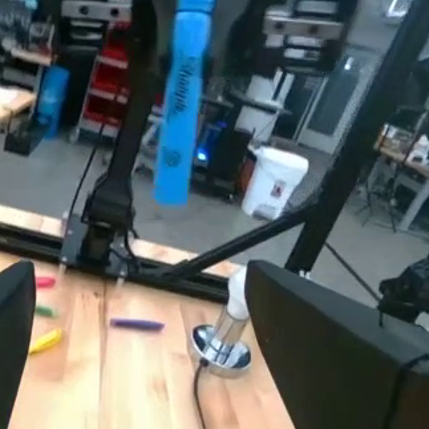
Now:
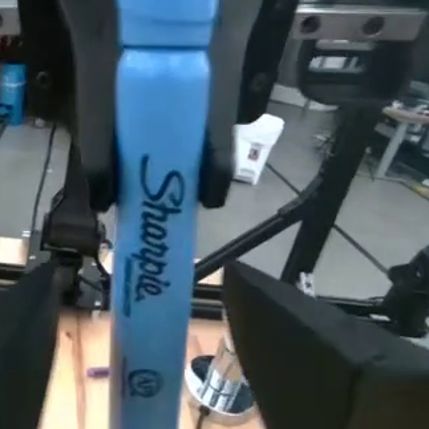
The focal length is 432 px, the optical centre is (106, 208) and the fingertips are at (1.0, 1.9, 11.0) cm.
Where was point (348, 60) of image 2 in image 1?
[306, 52]
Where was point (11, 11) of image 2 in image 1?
[125, 9]
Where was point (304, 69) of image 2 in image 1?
[282, 56]
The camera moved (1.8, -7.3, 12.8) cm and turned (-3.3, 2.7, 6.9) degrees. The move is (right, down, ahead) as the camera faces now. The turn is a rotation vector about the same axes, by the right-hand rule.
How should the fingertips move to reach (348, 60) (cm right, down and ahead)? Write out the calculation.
Same point in image 1: (306, 52)
Lens distortion: small
Without the rotation = (306, 52) rotated by (3.3, -2.7, -6.9) degrees = (265, 5)
Shift in x = 265 - 348 = -83 px
Pixels from centre = 265 - 106 = 159 px
Depth = (focal length * move right - pixels from centre * move ahead) / shift = (432 * 1.8 - 159 * 12.8) / (-83) = (777.6 - 2035.2) / (-83) = -1257.6 / (-83) = 15.2 cm
Right of the camera = (x - centre x) * depth / focal length = (348 - 106) * 15.2 / 432 = 8.5 cm
Down from the camera = (y - centre y) * depth / focal length = (60 - 208) * 15.2 / 432 = -5.2 cm
Offset = (right, down, depth) - fingertips = (8.5, -5.2, 15.2) - (1.0, 1.9, 11.0) = (7.5, -7.1, 4.2) cm
Would closing now pinch that exact spot? no
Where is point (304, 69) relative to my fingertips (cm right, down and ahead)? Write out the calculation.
Same point in image 1: (282, 56)
Lens distortion: small
Without the rotation = (282, 56) rotated by (3.3, -2.7, -6.9) degrees = (242, 11)
Shift in x = 242 - 304 = -62 px
Pixels from centre = 242 - 106 = 136 px
Depth = (focal length * move right - pixels from centre * move ahead) / shift = (432 * 1.8 - 136 * 12.8) / (-62) = (777.6 - 1740.8) / (-62) = -963.2 / (-62) = 15.5 cm
Right of the camera = (x - centre x) * depth / focal length = (304 - 106) * 15.5 / 432 = 7.1 cm
Down from the camera = (y - centre y) * depth / focal length = (69 - 208) * 15.5 / 432 = -5.0 cm
Offset = (right, down, depth) - fingertips = (7.1, -5.0, 15.5) - (1.0, 1.9, 11.0) = (6.1, -6.9, 4.5) cm
Would closing now pinch that exact spot? no
